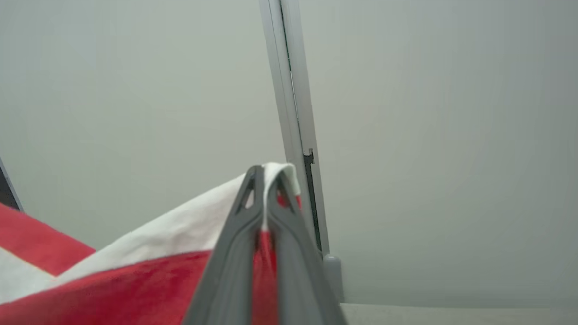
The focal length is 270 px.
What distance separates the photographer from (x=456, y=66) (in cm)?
44.4

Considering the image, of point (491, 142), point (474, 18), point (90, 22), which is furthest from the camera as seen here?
point (90, 22)

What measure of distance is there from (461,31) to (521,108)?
0.16 metres

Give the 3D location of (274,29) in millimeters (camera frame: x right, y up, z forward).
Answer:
(-28, 245, 482)

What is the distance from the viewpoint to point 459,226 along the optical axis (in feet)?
1.76

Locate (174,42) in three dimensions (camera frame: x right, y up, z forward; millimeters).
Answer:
(-237, 248, 525)

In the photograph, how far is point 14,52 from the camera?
2.038 feet

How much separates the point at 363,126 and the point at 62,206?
3.054 ft

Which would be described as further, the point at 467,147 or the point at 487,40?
the point at 467,147

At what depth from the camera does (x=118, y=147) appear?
25.58 inches

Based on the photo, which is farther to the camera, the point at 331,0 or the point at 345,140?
the point at 345,140

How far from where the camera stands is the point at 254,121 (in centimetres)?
54.8

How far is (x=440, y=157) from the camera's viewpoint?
0.50m

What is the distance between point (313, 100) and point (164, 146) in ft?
1.22

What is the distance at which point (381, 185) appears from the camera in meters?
0.54

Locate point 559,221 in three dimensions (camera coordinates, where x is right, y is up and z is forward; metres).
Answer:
(0.490, -0.106, 0.492)

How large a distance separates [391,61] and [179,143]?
1.554 ft

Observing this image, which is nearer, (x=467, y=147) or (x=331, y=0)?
(x=331, y=0)

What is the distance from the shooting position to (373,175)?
1.765 feet

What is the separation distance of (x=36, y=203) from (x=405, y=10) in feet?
3.84

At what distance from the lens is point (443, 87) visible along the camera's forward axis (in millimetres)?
459

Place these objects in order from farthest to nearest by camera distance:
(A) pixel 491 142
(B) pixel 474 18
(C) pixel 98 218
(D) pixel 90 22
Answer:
(C) pixel 98 218
(D) pixel 90 22
(A) pixel 491 142
(B) pixel 474 18

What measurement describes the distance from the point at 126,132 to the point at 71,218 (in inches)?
16.81
